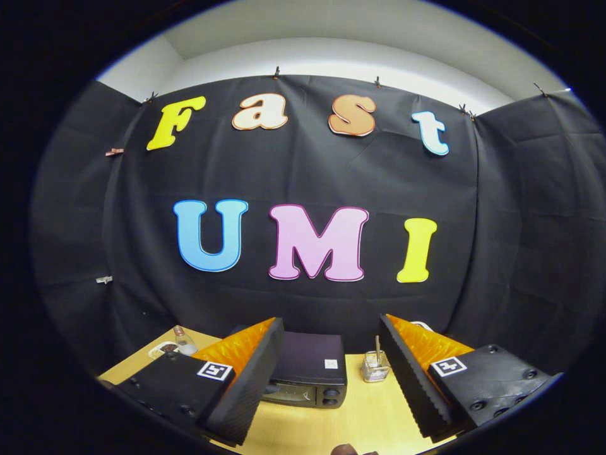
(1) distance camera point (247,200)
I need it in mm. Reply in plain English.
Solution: About 780 mm from the camera.
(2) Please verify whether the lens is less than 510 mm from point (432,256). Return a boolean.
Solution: false
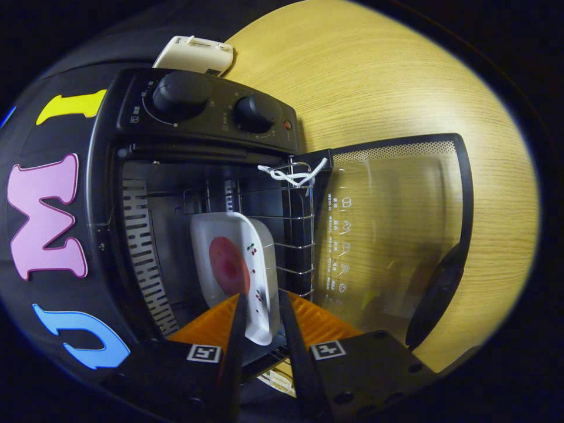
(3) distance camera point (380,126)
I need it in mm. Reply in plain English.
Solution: About 140 mm from the camera.
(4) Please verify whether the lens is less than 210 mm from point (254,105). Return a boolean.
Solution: true
